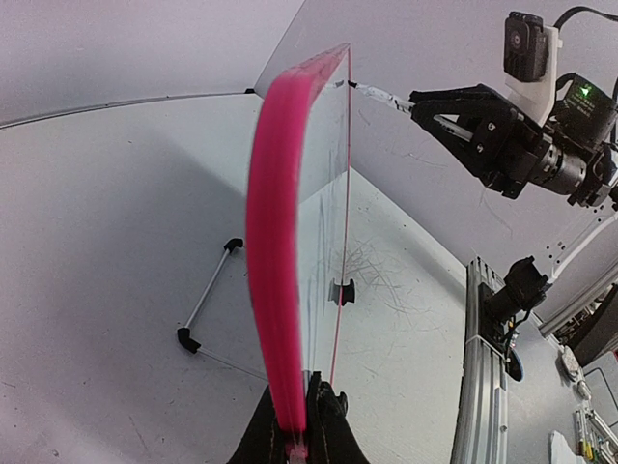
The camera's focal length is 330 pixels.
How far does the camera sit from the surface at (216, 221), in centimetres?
About 40.8 centimeters.
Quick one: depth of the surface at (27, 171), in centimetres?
Estimated at 28.6 centimeters.
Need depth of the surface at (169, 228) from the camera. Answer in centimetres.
Roughly 35.7 centimeters.
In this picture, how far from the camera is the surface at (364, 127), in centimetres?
About 77.1 centimeters.
